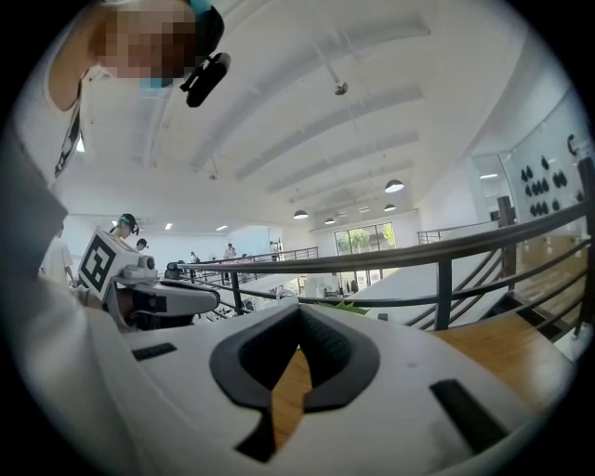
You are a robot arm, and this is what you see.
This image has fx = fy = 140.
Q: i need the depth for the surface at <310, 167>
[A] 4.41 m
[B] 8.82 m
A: [A]
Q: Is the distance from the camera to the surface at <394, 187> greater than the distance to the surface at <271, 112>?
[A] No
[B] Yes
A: [B]
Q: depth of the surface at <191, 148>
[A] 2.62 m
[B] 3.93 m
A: [A]
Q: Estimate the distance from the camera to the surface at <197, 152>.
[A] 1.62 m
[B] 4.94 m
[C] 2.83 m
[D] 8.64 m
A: [C]
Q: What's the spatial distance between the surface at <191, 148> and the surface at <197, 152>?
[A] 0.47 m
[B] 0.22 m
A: [B]
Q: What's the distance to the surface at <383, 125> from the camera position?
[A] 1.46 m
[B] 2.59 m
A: [B]
